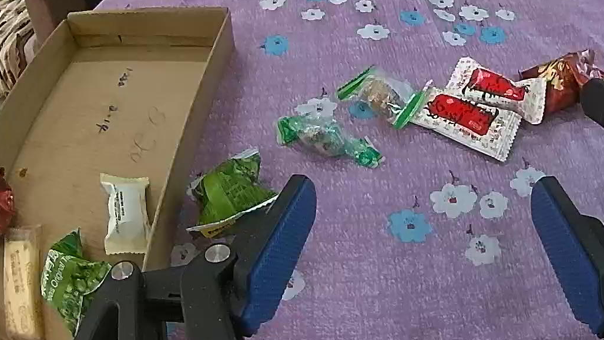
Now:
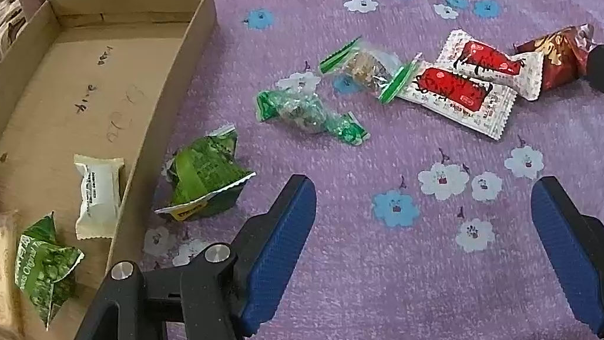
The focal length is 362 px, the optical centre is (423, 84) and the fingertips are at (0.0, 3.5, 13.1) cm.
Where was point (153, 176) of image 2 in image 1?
[179, 195]
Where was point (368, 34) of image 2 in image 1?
[381, 61]
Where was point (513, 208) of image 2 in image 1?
[518, 225]
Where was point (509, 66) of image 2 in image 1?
[514, 92]
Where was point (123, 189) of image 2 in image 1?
[153, 209]
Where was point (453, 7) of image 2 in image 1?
[461, 34]
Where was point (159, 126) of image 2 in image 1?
[185, 149]
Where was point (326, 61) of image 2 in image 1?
[342, 88]
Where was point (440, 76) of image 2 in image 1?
[450, 102]
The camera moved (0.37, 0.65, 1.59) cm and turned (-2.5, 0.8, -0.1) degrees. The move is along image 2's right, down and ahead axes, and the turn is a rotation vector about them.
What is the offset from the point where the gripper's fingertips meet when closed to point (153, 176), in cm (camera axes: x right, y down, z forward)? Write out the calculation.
Same point in image 1: (179, 195)
Lens distortion: too large to triangulate
Depth by eye ≈ 15.1 cm
Right of the camera ≈ -14.6 cm
Down from the camera ≈ 5.0 cm
From the fingertips = (right, down, depth) - fingertips = (-14.6, 5.0, 15.1) - (0.0, 3.5, 13.1) = (-14.6, 1.5, 2.0) cm
Would closing now pinch that exact spot? no
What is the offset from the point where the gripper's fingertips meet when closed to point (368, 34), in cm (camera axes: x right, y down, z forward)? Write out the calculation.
Same point in image 1: (381, 61)
Lens distortion: small
Corrected for the turn = (381, 61) rotated by (2.5, -0.8, 0.1) degrees = (376, 45)
Parallax in y = 45 - 34 = 11 px
Pixels from centre = 45 - 84 = -39 px
Depth = (focal length × move down - pixels from centre × move ahead) / parallax = (362 × 0.65 - (-39) × 1.59) / 11 = (235.3 - (-62.01)) / 11 = 297.31 / 11 = 27.0 cm
Right of the camera = (x - centre x) × depth / focal length = (368 - 423) × 27.0 / 362 = -4.1 cm
Down from the camera = (y - centre y) × depth / focal length = (34 - 84) × 27.0 / 362 = -3.7 cm
From the fingertips = (right, down, depth) - fingertips = (-4.1, -3.7, 27.0) - (0.0, 3.5, 13.1) = (-4.1, -7.2, 13.9) cm
Would closing now pinch that exact spot? no
